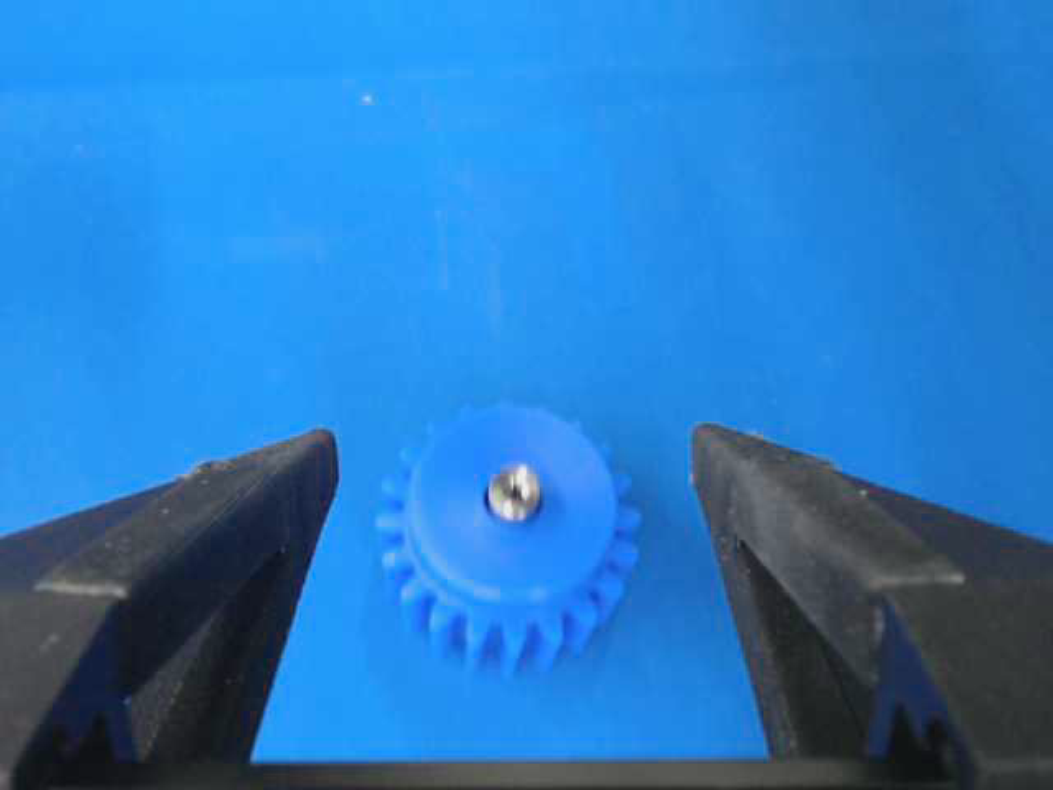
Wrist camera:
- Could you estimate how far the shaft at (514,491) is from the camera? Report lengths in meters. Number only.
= 0.242
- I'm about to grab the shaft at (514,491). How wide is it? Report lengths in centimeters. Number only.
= 1.2
